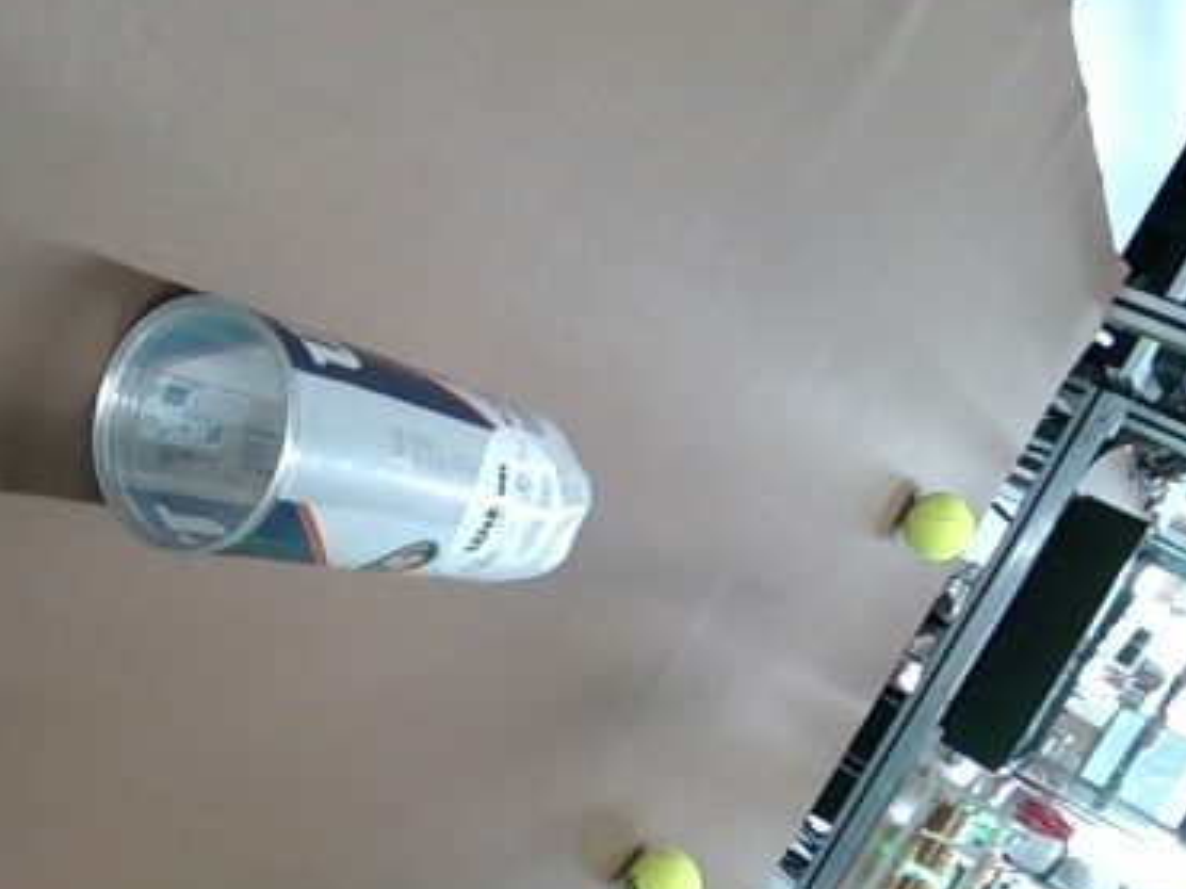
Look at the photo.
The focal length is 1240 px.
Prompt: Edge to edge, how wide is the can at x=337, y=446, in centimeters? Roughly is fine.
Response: Approx. 7 cm

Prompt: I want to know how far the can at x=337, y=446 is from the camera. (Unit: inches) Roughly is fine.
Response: Approx. 14 in

